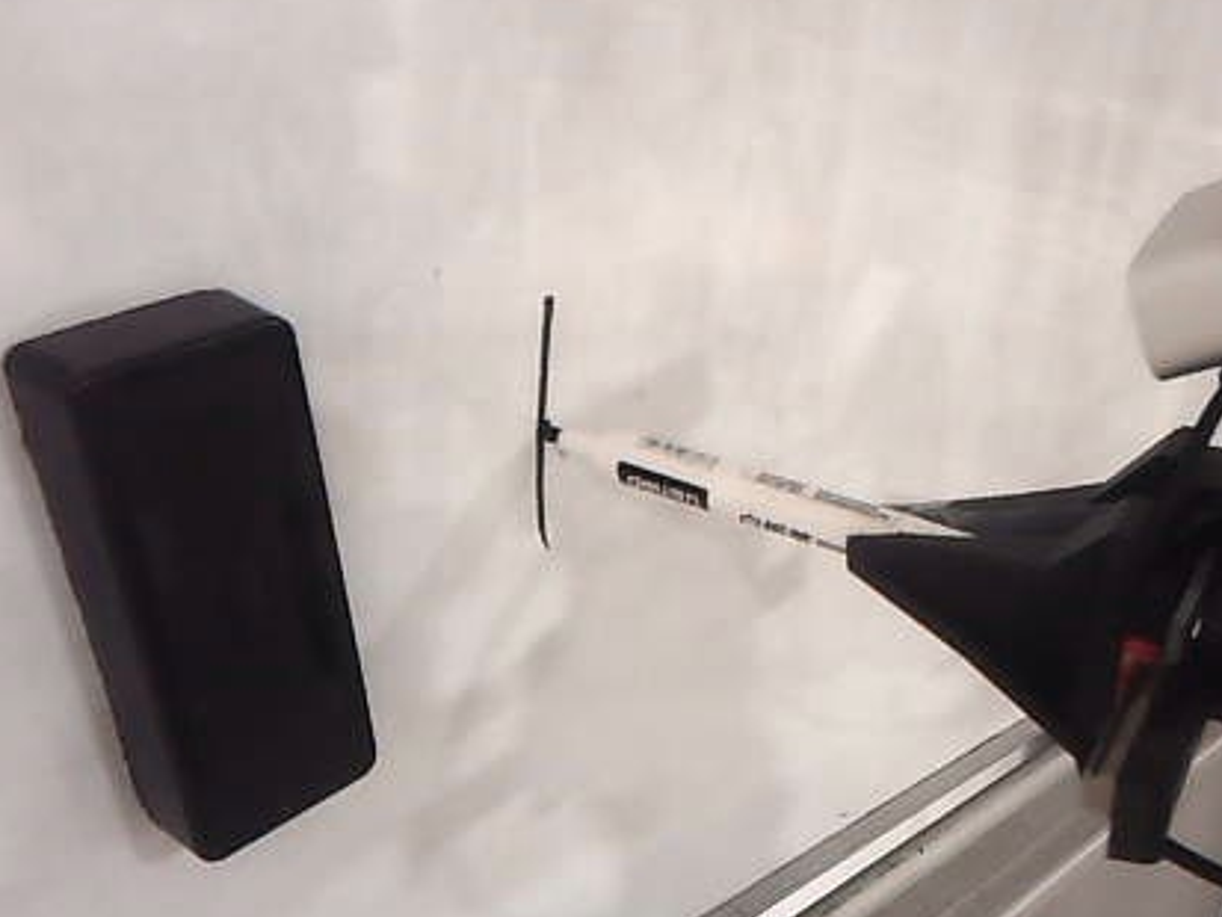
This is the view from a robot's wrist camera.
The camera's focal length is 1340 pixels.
Q1. please estimate depth for the black eraser block
Roughly is fine. Answer in a sentence.
A1. The black eraser block lies at roughly 11 in from the camera.

Q2. How much length does the black eraser block have? Roughly is fine. Answer in a sentence.
A2. The longest measurement of the black eraser block is around 5 in.

